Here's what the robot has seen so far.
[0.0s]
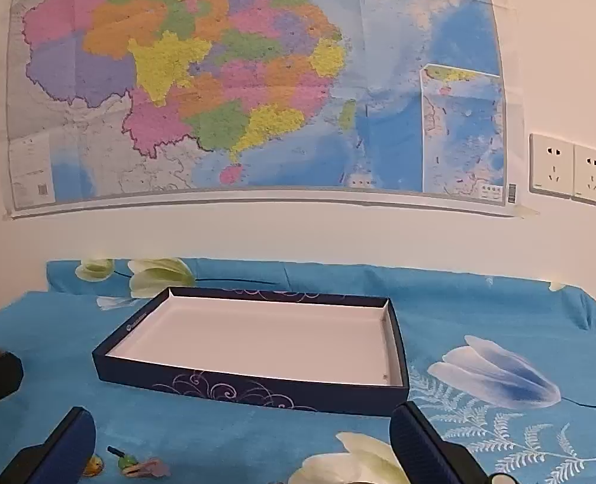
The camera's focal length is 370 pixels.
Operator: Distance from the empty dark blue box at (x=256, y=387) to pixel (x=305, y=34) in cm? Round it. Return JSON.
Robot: {"value_cm": 47}
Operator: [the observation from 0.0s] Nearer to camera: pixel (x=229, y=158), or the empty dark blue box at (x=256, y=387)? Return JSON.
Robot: {"value": "empty dark blue box at (x=256, y=387)"}
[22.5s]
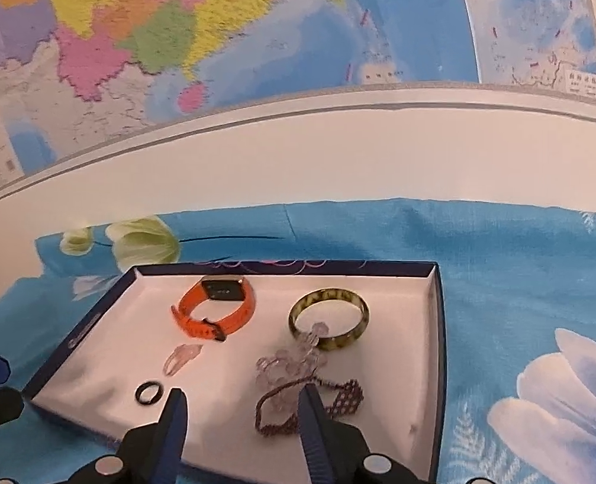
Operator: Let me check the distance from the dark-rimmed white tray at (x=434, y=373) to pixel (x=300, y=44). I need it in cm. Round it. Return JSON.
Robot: {"value_cm": 29}
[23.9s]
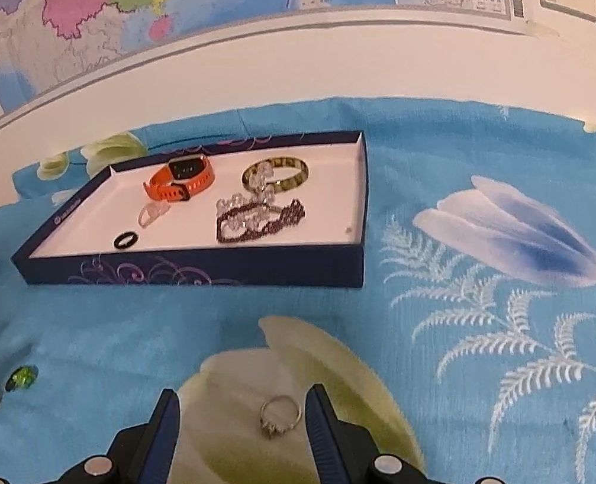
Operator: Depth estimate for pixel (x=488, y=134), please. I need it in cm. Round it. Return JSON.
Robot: {"value_cm": 36}
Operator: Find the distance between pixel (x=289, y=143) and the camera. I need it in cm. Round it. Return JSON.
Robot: {"value_cm": 36}
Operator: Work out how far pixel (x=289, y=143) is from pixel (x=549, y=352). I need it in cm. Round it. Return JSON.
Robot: {"value_cm": 29}
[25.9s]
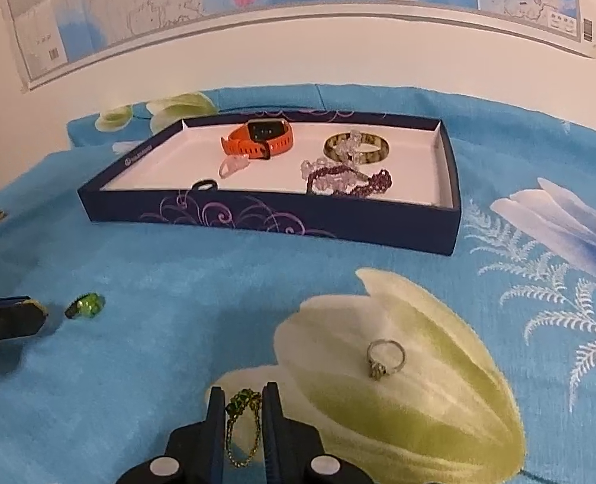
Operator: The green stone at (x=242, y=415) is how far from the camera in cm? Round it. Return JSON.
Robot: {"value_cm": 13}
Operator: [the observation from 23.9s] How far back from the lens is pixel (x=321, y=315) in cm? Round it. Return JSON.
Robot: {"value_cm": 19}
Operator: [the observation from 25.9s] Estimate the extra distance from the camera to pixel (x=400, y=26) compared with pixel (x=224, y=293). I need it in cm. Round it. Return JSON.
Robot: {"value_cm": 17}
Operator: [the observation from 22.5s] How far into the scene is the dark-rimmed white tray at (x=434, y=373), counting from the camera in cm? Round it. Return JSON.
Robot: {"value_cm": 20}
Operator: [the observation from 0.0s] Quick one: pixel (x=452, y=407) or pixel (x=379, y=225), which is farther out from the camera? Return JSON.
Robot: {"value": "pixel (x=379, y=225)"}
